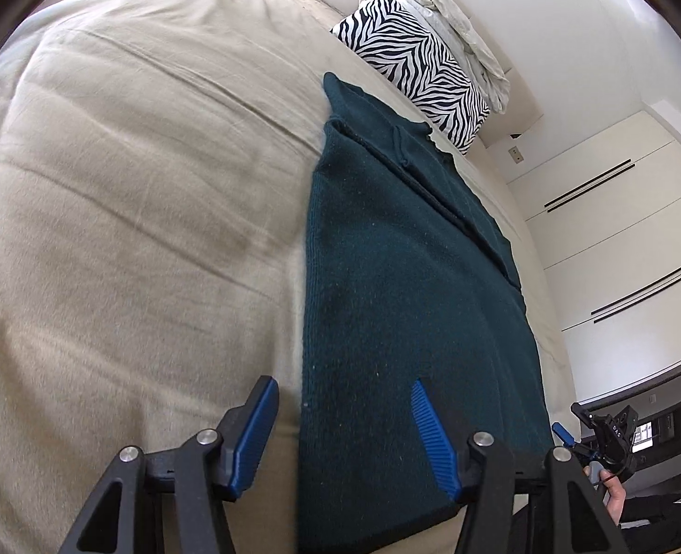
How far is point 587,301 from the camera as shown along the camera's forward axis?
54.54 inches

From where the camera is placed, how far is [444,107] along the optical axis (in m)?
0.778

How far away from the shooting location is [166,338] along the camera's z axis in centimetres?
9.9

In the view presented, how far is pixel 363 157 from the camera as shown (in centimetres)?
26.8

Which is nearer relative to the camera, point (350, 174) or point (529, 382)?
point (350, 174)

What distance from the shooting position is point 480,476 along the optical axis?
2.13 inches

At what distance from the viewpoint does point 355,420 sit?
13.2 cm

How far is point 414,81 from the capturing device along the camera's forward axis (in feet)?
2.384

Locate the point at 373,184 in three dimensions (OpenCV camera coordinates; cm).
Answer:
(3.1, -8.9, 26.1)

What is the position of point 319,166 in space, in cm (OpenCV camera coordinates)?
(-1.7, -9.1, 22.1)

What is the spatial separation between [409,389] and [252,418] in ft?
0.376

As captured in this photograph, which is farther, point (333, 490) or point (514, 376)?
point (514, 376)

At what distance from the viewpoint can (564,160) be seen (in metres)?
1.797

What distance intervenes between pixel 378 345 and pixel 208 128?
18.0 centimetres

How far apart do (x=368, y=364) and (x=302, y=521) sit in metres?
0.093

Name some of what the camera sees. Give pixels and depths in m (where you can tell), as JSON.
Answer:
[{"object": "sweater", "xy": [413, 283], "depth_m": 0.231}, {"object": "zebra pillow", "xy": [413, 54]}, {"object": "bed", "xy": [124, 208], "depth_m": 0.103}]

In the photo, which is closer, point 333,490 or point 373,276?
point 333,490

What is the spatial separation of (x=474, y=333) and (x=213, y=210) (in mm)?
266
